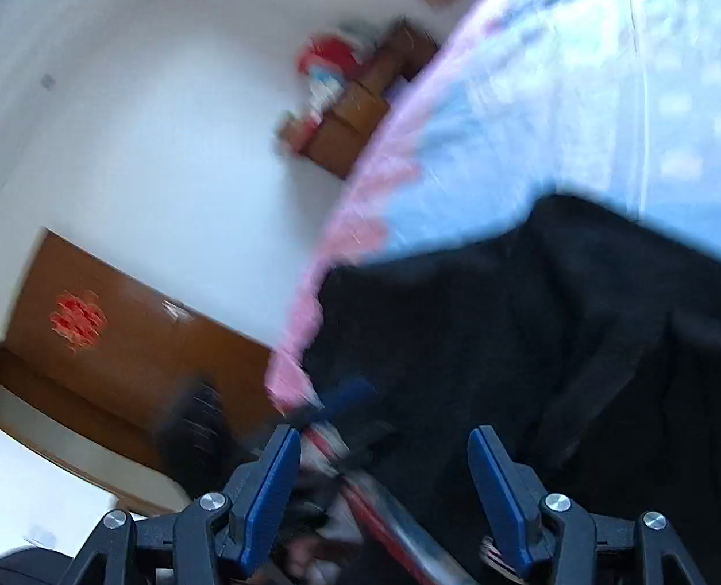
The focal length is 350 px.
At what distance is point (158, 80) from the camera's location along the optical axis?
6.087 ft

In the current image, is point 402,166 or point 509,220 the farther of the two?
point 402,166

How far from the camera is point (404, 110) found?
67.3 centimetres

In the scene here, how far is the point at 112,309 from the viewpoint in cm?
159.2

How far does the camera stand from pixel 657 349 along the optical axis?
0.348 ft

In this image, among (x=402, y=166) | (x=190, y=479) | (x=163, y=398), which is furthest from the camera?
(x=163, y=398)

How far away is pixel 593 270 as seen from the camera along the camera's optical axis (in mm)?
147

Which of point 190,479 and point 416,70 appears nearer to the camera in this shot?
point 190,479

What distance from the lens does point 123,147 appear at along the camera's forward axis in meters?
1.783

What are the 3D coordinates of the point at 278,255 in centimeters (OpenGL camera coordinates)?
(-51.1, 24.1, -218.1)

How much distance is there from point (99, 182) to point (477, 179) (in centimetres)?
233.9

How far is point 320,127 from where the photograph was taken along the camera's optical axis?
1.850 m

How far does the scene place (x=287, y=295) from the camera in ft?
7.195

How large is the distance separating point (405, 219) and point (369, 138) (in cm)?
155.7

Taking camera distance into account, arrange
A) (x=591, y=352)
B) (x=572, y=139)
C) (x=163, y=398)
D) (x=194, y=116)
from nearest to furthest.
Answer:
(x=591, y=352), (x=572, y=139), (x=163, y=398), (x=194, y=116)

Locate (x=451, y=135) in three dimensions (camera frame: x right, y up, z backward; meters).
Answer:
(0.126, 0.230, -0.462)

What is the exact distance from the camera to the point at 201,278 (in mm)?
1982

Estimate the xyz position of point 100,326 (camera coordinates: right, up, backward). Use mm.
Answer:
(-1431, -132, -1550)

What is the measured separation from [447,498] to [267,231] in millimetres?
2132

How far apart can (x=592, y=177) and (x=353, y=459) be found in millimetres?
249

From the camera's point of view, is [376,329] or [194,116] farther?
[194,116]

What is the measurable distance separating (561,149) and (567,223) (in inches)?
5.06

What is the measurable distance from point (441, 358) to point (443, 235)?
0.150m
